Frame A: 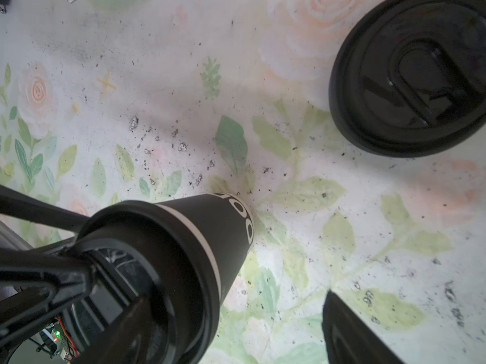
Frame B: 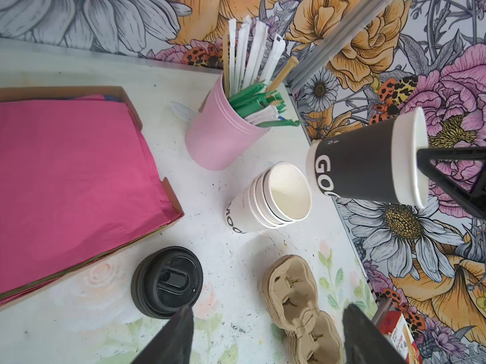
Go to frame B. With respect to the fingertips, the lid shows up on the left side of the frame.
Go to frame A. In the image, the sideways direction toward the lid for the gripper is right.
